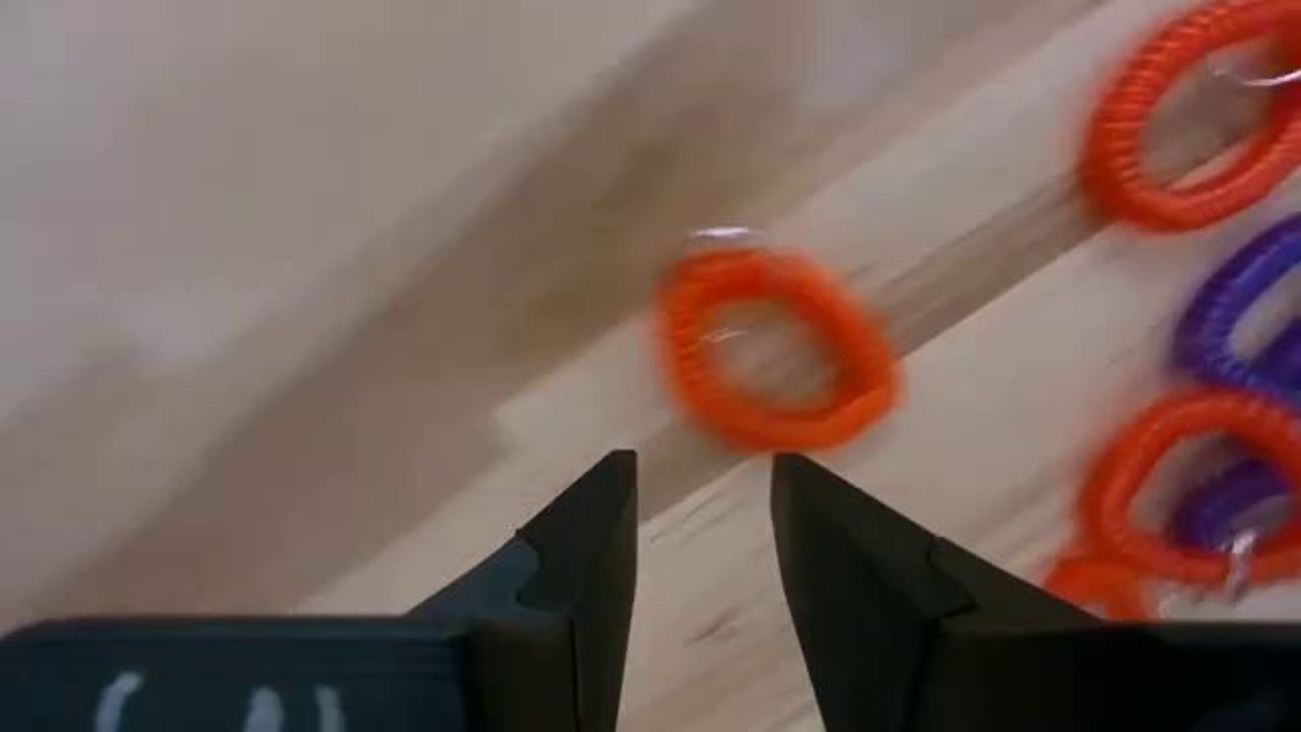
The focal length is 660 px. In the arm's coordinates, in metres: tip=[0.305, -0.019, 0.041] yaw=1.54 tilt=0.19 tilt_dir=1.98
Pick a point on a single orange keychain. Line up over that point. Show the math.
Single orange keychain: pixel (775, 348)
Spot straight below the gripper: (676, 418)
Gap right in the image ≈ 0.022 m
Gap up in the image ≈ 0.015 m
Image right, in the arm's axes = (cos(yaw), sin(yaw)) = (cos(1.54), sin(1.54)) = (0.031, 1.000)
Image up, in the arm's axes = (-sin(yaw), cos(yaw)) = (-1.000, 0.031)
Move = gap right * image right + gap up * image up = 0.022 * (0.031, 1.000) + 0.015 * (-1.000, 0.031) = (-0.014, 0.022) m
Goal = tip + move = (0.305, -0.019) + (-0.014, 0.022) = (0.291, 0.003) m
Length of the move = sqrt((-0.014)^2 + 0.022^2) = 0.026 m
Lined up before the move (within 0.02 m)? 0.026 >= 0.02, so no
